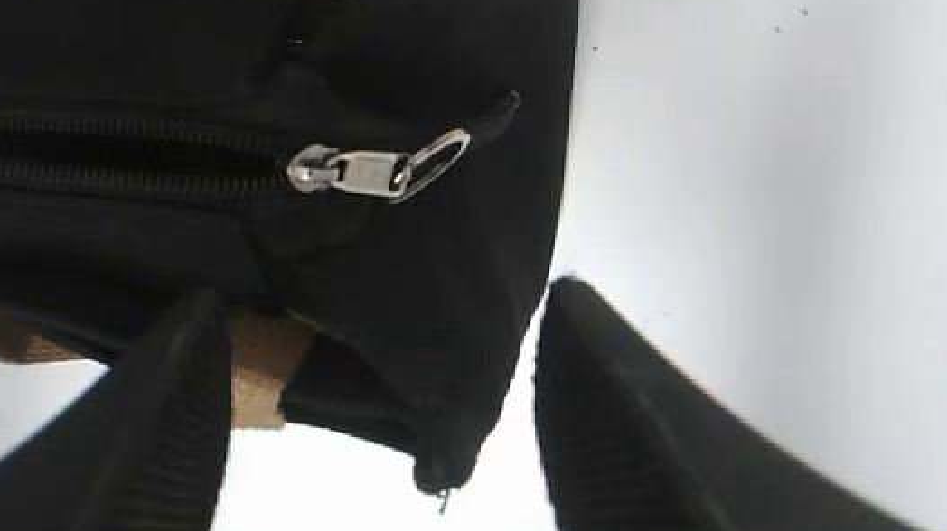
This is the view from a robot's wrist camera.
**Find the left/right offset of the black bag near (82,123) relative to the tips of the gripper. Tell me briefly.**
Roughly 5.1 cm to the left.

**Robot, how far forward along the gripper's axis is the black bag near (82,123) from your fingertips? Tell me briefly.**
4.5 cm from the fingertips.

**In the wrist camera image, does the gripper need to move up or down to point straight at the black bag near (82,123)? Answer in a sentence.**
The gripper should go up.

